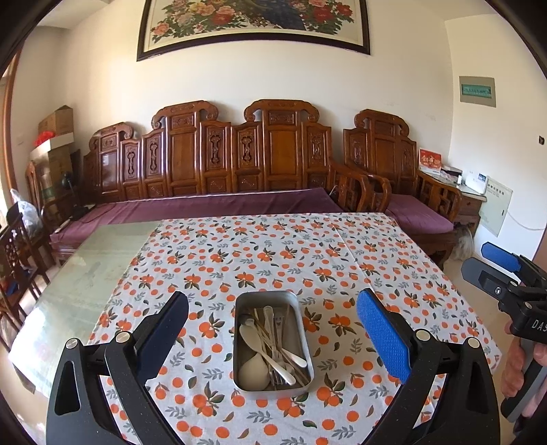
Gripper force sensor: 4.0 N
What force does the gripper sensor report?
The gripper sensor reports a force of 4.0 N.
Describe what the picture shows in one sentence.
A gripper with black and blue parts is held over a table with a patterned cloth and a container of utensils, with carved wooden seats against the wall behind.
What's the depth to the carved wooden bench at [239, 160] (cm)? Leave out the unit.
136.3
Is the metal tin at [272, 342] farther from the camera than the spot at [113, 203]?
No
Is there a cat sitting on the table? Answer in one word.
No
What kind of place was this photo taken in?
It was taken in a room with white walls and carved wooden seating.
